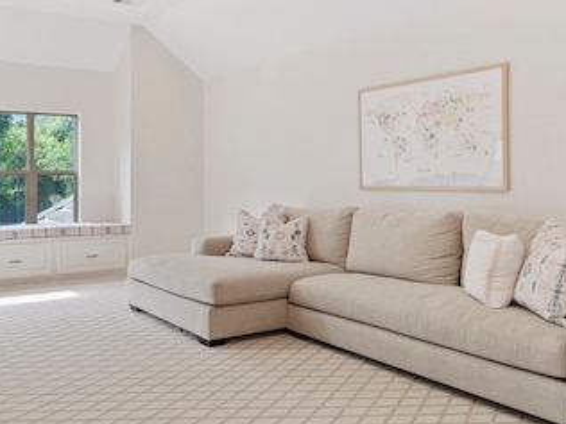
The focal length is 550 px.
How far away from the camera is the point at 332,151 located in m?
5.25

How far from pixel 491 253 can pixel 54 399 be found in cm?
251

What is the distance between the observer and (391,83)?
15.4 feet

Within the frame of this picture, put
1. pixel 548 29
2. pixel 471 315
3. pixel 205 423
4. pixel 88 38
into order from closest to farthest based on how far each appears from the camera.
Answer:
pixel 205 423 → pixel 471 315 → pixel 548 29 → pixel 88 38

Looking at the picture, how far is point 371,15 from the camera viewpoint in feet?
15.4

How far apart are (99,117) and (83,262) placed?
186 cm

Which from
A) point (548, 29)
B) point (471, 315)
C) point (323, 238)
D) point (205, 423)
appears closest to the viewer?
point (205, 423)

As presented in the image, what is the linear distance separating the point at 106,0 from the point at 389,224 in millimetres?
3466

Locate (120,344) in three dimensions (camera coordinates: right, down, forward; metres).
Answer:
(-1.13, 0.92, 3.74)

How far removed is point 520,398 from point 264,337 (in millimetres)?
1699

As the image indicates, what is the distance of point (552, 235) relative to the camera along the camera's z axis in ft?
11.0

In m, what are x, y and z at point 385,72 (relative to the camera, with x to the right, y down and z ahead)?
(0.81, -1.15, 4.75)

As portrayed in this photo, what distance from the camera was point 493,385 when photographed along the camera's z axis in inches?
118

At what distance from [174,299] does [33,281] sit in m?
2.50

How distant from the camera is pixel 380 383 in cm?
330

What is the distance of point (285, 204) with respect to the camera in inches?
225

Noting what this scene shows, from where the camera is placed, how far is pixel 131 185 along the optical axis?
20.3 ft

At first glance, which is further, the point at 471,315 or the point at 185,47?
the point at 185,47

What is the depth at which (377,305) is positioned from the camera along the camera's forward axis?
11.5 feet

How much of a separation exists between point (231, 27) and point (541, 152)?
3.10m

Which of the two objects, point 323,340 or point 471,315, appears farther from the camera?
point 323,340

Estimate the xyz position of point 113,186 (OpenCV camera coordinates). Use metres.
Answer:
(-2.15, -0.32, 6.75)

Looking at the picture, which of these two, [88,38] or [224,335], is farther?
[88,38]
